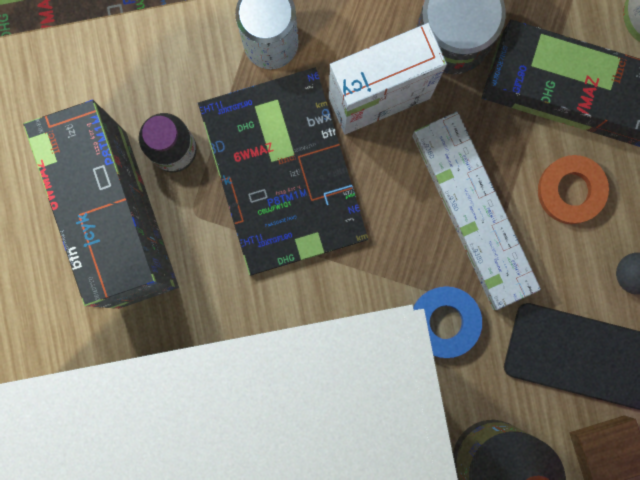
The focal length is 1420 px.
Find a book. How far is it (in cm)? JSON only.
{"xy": [282, 171], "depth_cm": 134.5}
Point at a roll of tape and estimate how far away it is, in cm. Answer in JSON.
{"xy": [466, 315], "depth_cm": 133.5}
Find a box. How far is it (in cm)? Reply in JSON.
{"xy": [475, 211], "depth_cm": 132.4}
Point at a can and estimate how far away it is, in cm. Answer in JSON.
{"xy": [464, 30], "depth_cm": 126.0}
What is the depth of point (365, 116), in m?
1.297
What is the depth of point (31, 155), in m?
1.365
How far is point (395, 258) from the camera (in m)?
1.358
